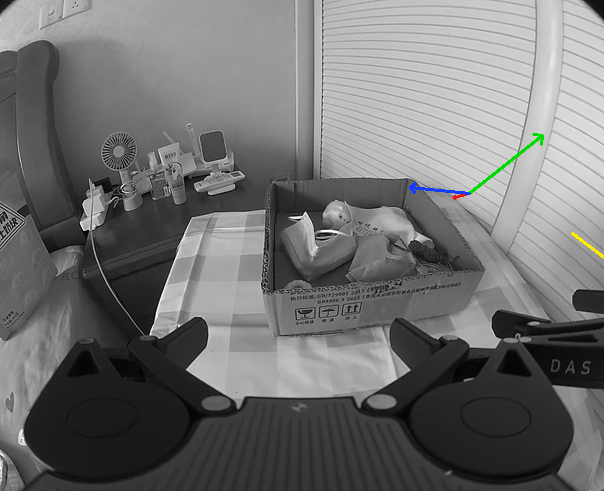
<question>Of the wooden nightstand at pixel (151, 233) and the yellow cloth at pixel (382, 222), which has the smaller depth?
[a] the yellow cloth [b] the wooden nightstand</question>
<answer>[a]</answer>
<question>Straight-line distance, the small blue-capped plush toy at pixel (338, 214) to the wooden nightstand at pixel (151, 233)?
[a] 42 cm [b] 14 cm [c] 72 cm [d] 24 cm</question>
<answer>[a]</answer>
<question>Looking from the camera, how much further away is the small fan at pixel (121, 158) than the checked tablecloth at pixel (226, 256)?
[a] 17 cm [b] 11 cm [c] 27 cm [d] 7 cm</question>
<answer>[a]</answer>
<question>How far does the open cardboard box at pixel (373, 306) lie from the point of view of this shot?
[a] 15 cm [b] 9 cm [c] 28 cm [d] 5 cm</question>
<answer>[c]</answer>
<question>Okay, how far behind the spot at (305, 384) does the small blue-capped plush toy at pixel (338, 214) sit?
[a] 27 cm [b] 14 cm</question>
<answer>[b]</answer>
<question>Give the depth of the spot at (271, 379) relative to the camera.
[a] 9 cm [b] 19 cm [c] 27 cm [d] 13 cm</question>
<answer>[c]</answer>
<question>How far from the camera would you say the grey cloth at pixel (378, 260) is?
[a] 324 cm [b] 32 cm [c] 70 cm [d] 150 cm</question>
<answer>[b]</answer>
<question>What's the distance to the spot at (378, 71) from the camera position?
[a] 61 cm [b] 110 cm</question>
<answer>[a]</answer>
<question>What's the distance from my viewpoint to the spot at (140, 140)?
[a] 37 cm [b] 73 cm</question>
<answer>[b]</answer>
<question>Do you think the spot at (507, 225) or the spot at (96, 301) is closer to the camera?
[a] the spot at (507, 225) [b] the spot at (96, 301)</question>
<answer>[a]</answer>
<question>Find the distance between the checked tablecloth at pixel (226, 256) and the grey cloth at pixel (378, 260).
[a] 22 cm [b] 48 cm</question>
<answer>[a]</answer>
